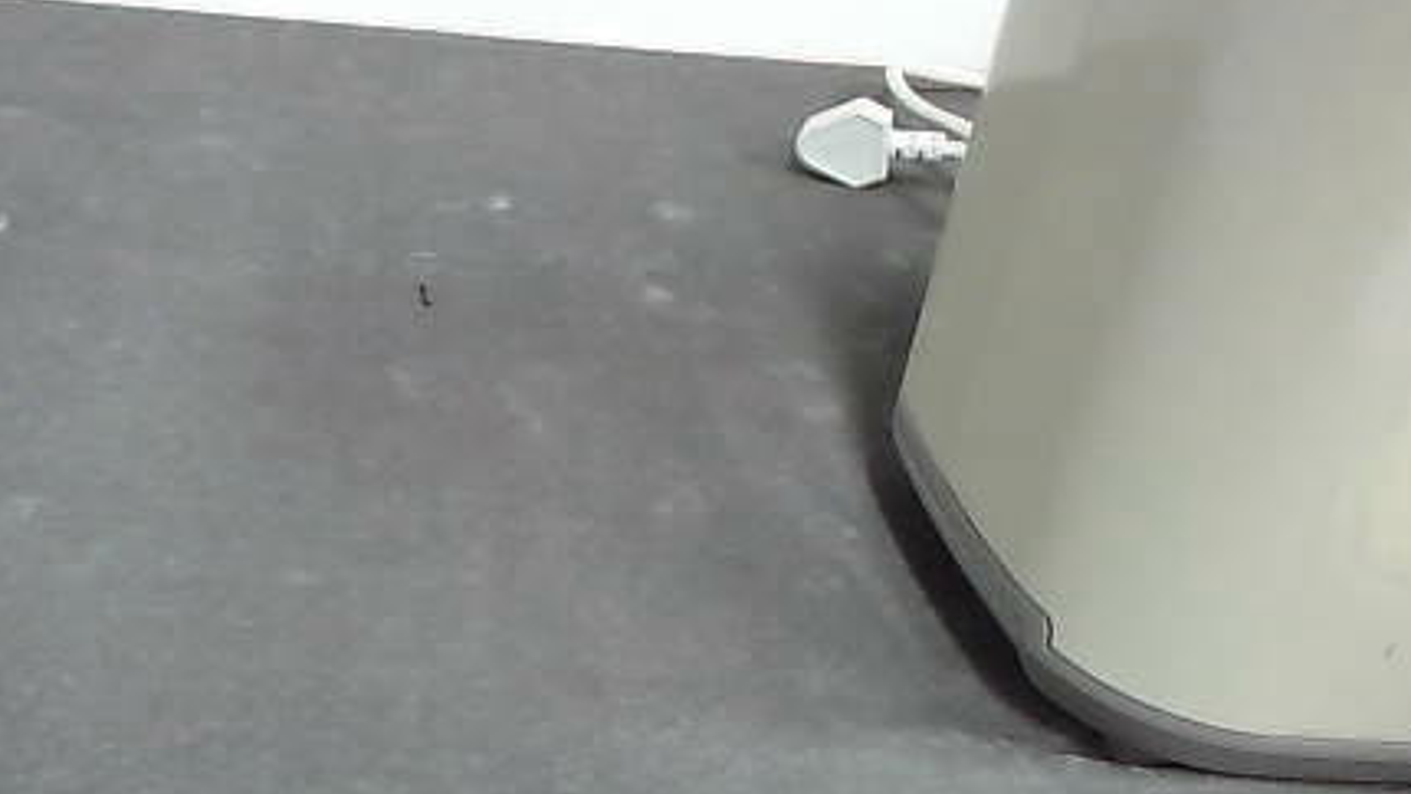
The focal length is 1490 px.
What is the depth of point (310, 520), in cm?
37.0
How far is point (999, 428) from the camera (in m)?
0.332
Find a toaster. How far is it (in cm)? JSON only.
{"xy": [1232, 405], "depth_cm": 26.9}
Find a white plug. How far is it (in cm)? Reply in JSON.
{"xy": [848, 142], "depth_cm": 60.1}
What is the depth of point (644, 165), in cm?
60.0
